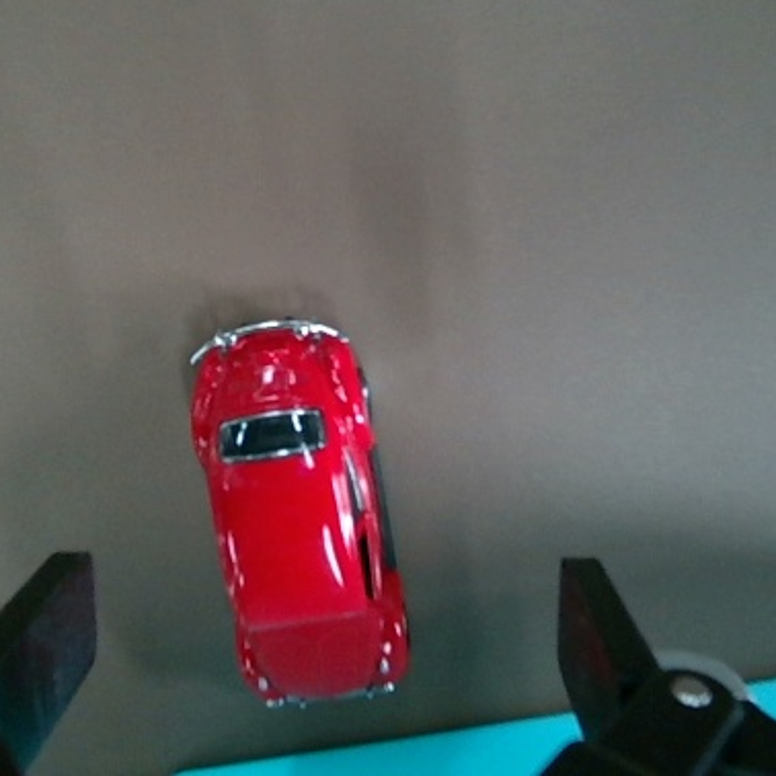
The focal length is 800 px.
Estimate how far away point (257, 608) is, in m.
0.182
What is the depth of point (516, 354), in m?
0.207
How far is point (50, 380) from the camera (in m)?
0.207
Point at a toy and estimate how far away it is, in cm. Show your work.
Location: (280, 407)
Opposite edges: (264, 323), (329, 696)
Apparent size = sqrt((329 - 264)^2 + (696 - 323)^2) = 379 px
Physical size: about 9.3 cm
Depth = focal length * physical size / apparent size = 800 * 9.3 / 379 = 19.6 cm
